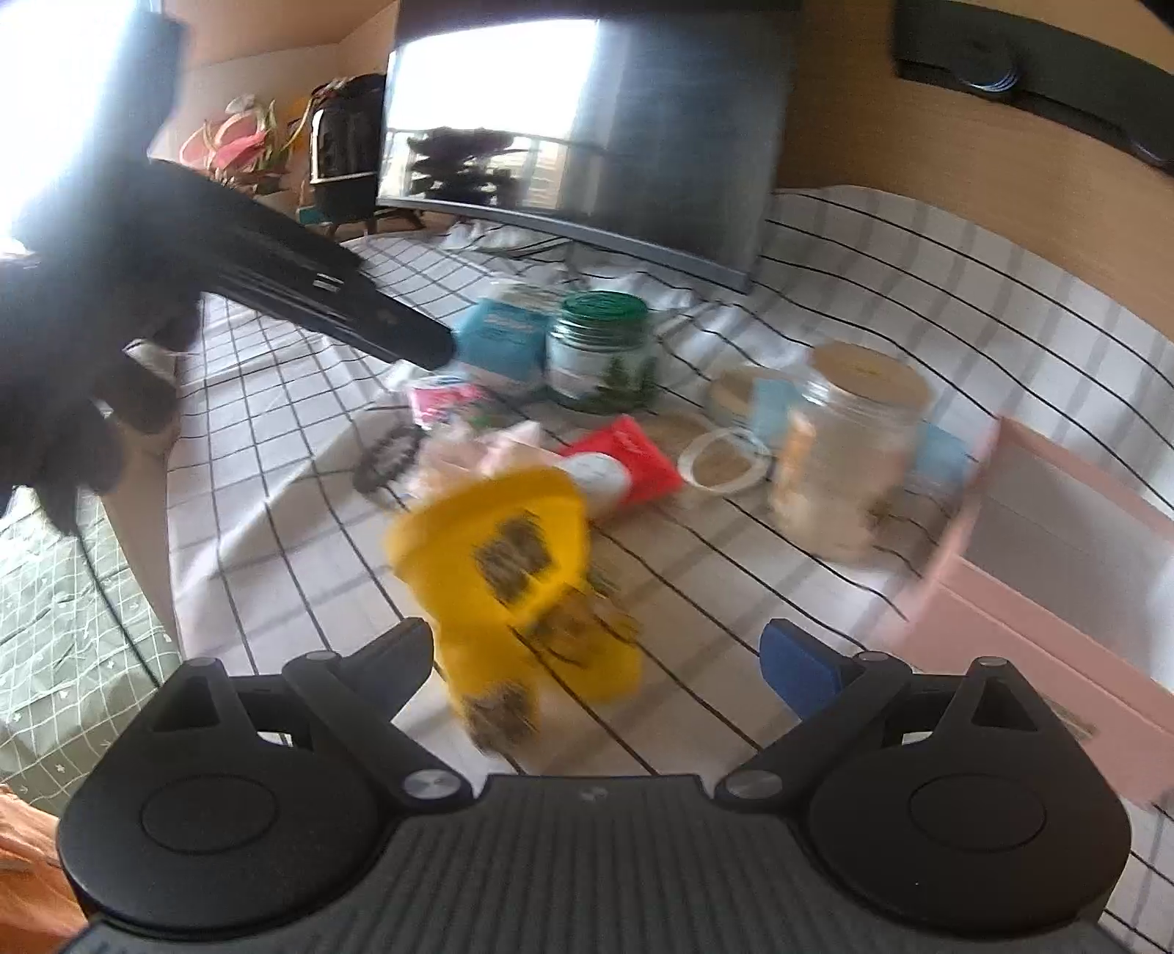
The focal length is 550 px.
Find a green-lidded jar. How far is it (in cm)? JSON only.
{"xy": [601, 349], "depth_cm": 35.5}
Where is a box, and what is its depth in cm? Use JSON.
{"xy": [1049, 571], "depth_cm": 28.3}
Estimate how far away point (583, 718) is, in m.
0.222
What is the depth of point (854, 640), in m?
0.255
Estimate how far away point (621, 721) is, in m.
0.222
